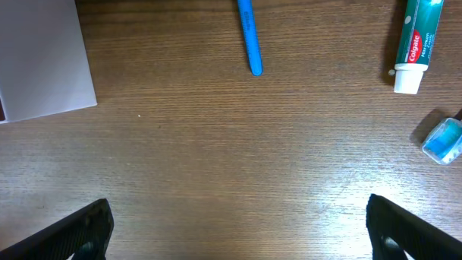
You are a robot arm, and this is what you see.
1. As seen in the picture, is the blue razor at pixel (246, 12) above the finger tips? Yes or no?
Yes.
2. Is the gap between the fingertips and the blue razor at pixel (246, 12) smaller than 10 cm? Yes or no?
No.
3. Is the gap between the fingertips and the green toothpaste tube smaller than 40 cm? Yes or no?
Yes.
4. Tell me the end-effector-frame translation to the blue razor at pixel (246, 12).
Right: 1.2 cm, up: 6.9 cm, forward: 15.0 cm.
